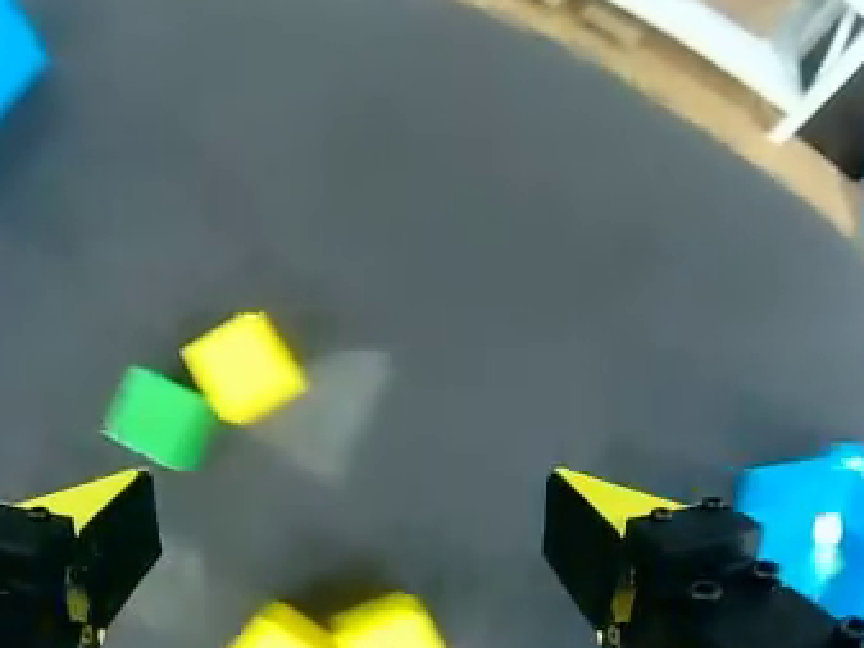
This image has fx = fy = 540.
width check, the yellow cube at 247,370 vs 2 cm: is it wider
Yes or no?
Yes.
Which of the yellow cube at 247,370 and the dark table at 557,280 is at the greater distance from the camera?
The dark table.
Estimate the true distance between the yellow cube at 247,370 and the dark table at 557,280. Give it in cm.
13.8 cm.
